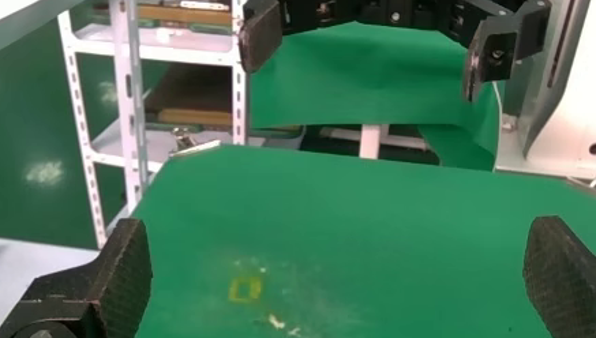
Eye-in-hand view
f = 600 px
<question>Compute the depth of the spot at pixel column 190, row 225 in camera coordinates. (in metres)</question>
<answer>It's 0.671 m away.</answer>
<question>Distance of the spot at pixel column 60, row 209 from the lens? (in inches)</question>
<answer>That's 80.0 in.</answer>
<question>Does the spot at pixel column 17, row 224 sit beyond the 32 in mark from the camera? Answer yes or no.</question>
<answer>Yes.</answer>
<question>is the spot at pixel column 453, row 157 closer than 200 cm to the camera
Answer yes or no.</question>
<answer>Yes.</answer>
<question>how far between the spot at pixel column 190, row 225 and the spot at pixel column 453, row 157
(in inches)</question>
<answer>Just about 37.4 in.</answer>
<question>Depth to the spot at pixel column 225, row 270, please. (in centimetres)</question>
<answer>Its depth is about 60.8 cm.</answer>
